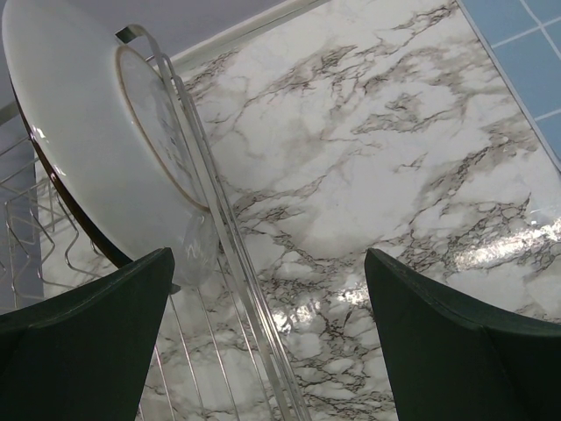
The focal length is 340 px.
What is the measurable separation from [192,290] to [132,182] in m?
0.197

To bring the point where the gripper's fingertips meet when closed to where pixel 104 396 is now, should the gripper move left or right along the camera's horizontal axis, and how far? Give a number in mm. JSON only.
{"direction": "left", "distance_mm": 43}

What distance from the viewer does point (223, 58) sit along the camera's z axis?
1.350ft

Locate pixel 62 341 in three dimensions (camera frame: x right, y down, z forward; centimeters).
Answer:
(-5.0, 2.9, 7.7)

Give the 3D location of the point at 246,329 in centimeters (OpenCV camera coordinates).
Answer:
(-3.4, 10.9, 32.6)

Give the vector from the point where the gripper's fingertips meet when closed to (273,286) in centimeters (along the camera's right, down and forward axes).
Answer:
(-0.3, 5.0, 18.0)

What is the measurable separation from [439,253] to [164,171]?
23.3 cm

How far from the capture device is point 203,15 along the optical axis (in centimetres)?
40.1

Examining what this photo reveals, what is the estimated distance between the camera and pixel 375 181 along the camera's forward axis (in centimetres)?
32.5

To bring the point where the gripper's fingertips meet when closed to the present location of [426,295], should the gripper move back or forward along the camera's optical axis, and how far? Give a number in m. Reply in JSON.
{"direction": "back", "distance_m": 0.056}

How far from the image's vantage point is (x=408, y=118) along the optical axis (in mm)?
330

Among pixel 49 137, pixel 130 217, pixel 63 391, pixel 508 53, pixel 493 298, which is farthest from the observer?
pixel 508 53

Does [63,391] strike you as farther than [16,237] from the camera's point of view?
No

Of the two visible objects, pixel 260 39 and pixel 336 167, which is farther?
pixel 260 39

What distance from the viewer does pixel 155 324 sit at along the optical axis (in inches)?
5.14

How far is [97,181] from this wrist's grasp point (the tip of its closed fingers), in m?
0.091

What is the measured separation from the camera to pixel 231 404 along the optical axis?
1.031ft

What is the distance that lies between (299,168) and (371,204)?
81mm

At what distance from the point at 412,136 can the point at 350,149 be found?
59mm

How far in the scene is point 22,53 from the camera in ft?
0.510

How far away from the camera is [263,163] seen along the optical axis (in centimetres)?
36.3

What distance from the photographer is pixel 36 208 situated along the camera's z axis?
0.439 m

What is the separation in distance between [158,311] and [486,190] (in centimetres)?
28.4

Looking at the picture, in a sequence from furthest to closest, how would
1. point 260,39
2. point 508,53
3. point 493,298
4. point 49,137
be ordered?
point 260,39 > point 508,53 > point 493,298 > point 49,137

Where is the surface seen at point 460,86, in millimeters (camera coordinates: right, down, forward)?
(169, -122, 324)

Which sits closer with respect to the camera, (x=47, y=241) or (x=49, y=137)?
(x=49, y=137)
